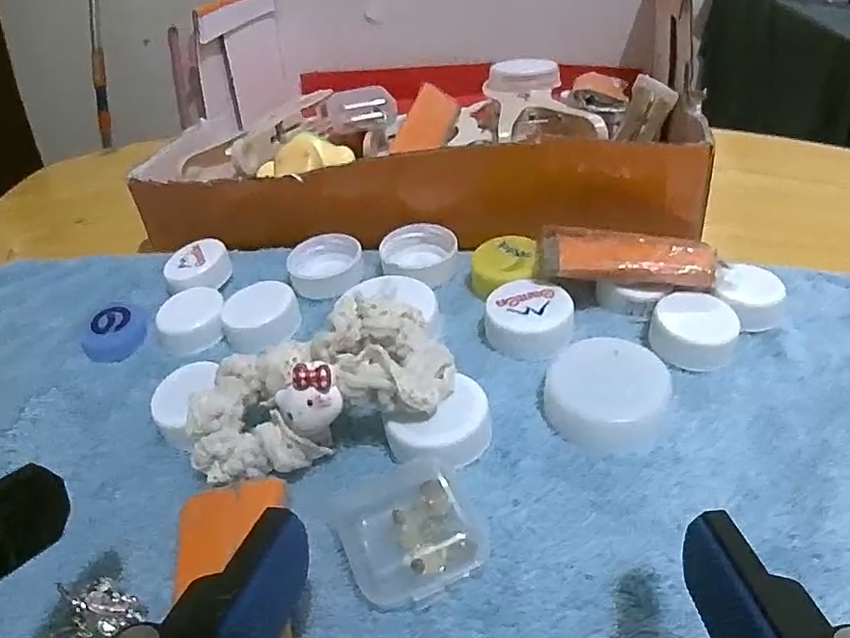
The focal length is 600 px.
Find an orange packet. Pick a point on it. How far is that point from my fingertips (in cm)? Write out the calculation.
Where the fingertips would meet: pixel (495, 524), depth ≈ 12.9 cm
Orange packet: pixel (568, 252), depth ≈ 20.8 cm
Forward = object depth - fingertip depth = 20.8 - 12.9 = 7.9 cm
Right of the fingertips ≈ 2.7 cm
Down from the fingertips ≈ -7.5 cm
Total distance = sqrt(forward^2 + right^2 + down^2) = sqrt(7.9^2 + 2.7^2 + (-7.5)^2) = 11.2 cm
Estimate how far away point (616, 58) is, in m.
0.372
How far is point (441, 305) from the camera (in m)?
0.226
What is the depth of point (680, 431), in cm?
17.4
